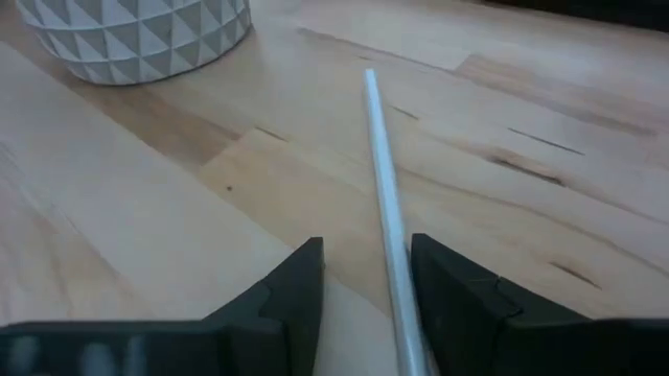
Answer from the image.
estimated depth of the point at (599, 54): 13.9 centimeters
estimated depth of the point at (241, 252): 9.3 centimeters
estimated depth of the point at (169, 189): 10.8 centimeters
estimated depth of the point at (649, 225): 9.0 centimeters
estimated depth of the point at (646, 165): 10.2 centimeters
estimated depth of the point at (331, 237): 9.4 centimeters
